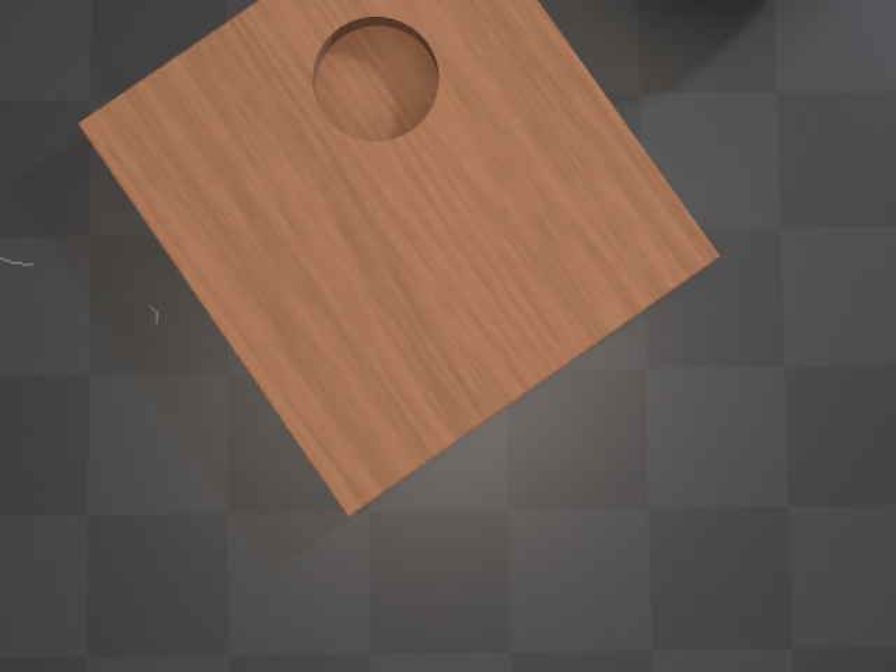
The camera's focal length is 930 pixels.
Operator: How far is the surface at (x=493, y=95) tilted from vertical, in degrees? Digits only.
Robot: 90
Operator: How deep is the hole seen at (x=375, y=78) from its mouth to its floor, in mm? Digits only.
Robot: 7
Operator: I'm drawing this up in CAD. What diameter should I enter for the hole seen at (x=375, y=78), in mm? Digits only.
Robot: 39
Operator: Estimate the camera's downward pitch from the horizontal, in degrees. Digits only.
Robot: 87
